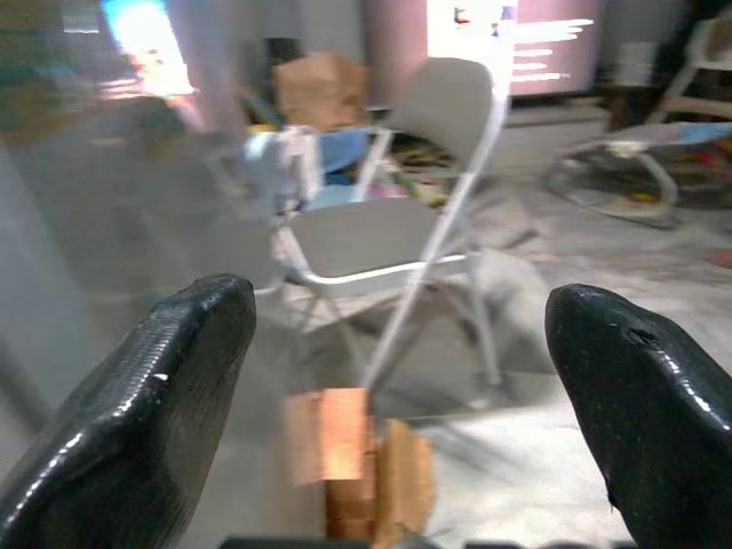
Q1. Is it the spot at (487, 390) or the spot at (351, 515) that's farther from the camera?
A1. spot at (487, 390)

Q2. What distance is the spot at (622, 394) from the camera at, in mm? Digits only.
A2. 75

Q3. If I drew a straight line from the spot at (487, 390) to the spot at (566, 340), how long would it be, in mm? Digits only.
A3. 1090

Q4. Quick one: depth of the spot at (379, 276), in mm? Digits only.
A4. 879

